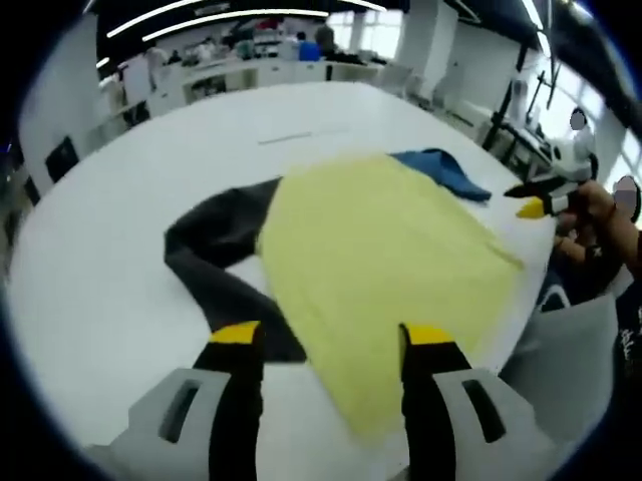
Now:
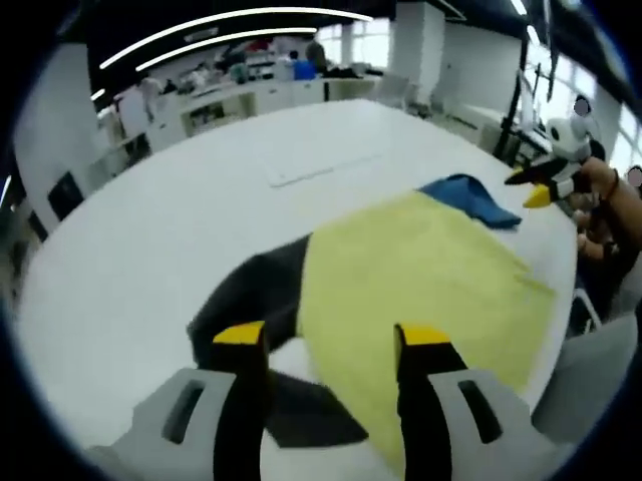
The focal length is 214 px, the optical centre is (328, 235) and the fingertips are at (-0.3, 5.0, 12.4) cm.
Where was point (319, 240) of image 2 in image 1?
[289, 183]
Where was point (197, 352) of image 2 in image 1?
[168, 250]
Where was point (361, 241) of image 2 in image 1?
[327, 186]
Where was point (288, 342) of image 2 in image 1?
[247, 258]
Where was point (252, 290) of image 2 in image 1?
[224, 214]
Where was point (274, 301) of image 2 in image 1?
[242, 224]
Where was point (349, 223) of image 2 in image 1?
[319, 173]
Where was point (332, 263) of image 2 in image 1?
[297, 200]
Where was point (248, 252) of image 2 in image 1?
[225, 186]
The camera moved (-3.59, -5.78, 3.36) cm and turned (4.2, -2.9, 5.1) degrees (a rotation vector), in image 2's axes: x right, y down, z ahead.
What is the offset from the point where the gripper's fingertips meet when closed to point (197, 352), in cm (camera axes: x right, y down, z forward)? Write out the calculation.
Same point in image 1: (168, 250)
Lens distortion: too large to triangulate
Depth ≈ 14.1 cm
Right of the camera ≈ -11.6 cm
Down from the camera ≈ 10.3 cm
Offset = (right, down, depth) - fingertips = (-11.6, 10.3, 14.1) - (-0.3, 5.0, 12.4) = (-11.3, 5.3, 1.7) cm
Between the fingers? no
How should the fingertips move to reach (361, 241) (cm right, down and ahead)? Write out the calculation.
Same point in image 1: (327, 186)
Lens distortion: small
Without the rotation = (327, 186) rotated by (-4.2, 2.9, -5.1) degrees = (334, 202)
Disparity in y = 202 - 241 = -39 px
Pixels from centre = 202 - 235 = -33 px
Depth = (focal length * move down - pixels from centre * move ahead) / disparity = (214 * (-5.78) - (-33) * 3.36) / (-39) = (-1236.92 - (-110.88)) / (-39) = -1126.04 / (-39) = 28.9 cm
Right of the camera = (x - centre x) * depth / focal length = (361 - 328) * 28.9 / 214 = 4.5 cm
Down from the camera = (y - centre y) * depth / focal length = (241 - 235) * 28.9 / 214 = 0.8 cm
Offset = (right, down, depth) - fingertips = (4.5, 0.8, 28.9) - (-0.3, 5.0, 12.4) = (4.8, -4.2, 16.5) cm
Between the fingers? no
